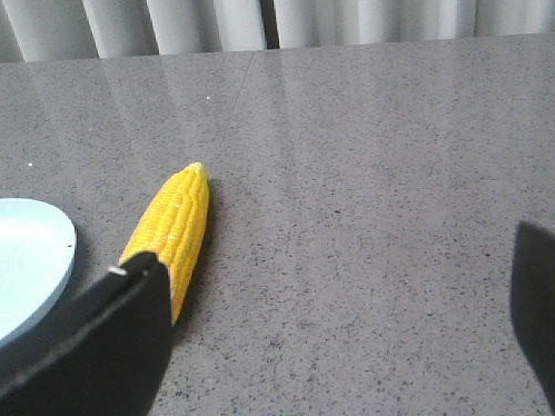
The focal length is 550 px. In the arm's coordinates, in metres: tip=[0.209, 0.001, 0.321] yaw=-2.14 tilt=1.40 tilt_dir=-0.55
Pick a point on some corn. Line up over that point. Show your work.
Corn: at (170, 229)
Where the gripper would land: below the image
Offset right in the image ≈ -0.138 m
Offset up in the image ≈ 0.219 m
Image right, in the arm's axes = (cos(yaw), sin(yaw)) = (cos(-2.14), sin(-2.14)) = (-0.539, -0.842)
Image up, in the arm's axes = (-sin(yaw), cos(yaw)) = (0.842, -0.539)
Move = offset right * image right + offset up * image up = -0.138 * (-0.539, -0.842) + 0.219 * (0.842, -0.539) = (0.259, -0.002) m
Target = tip + move = (0.209, 0.001) + (0.259, -0.002) = (0.468, -0.001) m
Distance to move = sqrt(0.259^2 + (-0.002)^2) = 0.259 m
Lined up to begin with (within 0.02 m)? 0.259 >= 0.02, so no
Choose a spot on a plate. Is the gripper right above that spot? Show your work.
Plate: at (27, 233)
Where the gripper would land: below the image
Offset right in the image ≈ -0.282 m
Offset up in the image ≈ 0.271 m
Image right, in the arm's axes = (cos(yaw), sin(yaw)) = (cos(-2.14), sin(-2.14)) = (-0.539, -0.842)
Image up, in the arm's axes = (-sin(yaw), cos(yaw)) = (0.842, -0.539)
Move = offset right * image right + offset up * image up = -0.282 * (-0.539, -0.842) + 0.271 * (0.842, -0.539) = (0.380, 0.091) m
Target = tip + move = (0.209, 0.001) + (0.380, 0.091) = (0.589, 0.092) m
Distance to move = sqrt(0.380^2 + 0.091^2) = 0.391 m
Lined up (within 0.02 m)? 0.391 >= 0.02, so no
